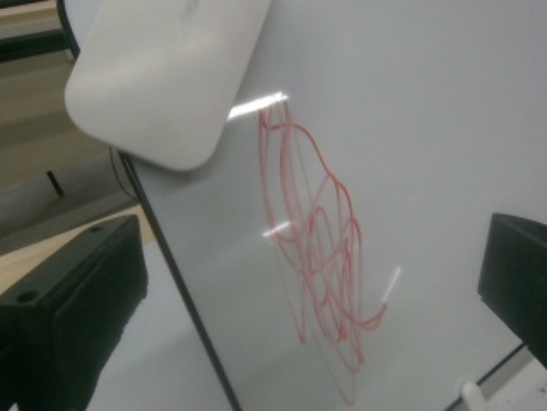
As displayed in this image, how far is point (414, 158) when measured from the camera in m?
0.218

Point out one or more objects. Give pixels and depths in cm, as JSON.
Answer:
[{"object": "scribble", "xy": [318, 257], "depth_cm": 19.3}, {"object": "eraser", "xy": [163, 72], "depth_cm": 17.1}]

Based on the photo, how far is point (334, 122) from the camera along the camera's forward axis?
19.9 cm

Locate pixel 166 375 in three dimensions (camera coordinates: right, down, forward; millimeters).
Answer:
(-78, 125, 272)

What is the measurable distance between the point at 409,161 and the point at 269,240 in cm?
9.8

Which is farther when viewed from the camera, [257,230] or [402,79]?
[402,79]

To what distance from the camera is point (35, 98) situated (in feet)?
3.987

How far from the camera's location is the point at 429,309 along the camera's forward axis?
0.219 metres

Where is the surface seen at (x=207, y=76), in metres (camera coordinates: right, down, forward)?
(-0.031, -0.061, 0.175)

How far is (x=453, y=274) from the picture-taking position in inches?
8.96

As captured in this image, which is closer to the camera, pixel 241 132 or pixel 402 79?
pixel 241 132

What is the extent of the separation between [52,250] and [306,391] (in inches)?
13.23

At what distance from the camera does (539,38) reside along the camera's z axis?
26.9cm

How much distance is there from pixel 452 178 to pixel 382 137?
0.058 m

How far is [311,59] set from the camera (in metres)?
0.195

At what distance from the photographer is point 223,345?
0.172 meters

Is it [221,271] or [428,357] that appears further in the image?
[428,357]

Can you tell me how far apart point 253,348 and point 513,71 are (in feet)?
0.828
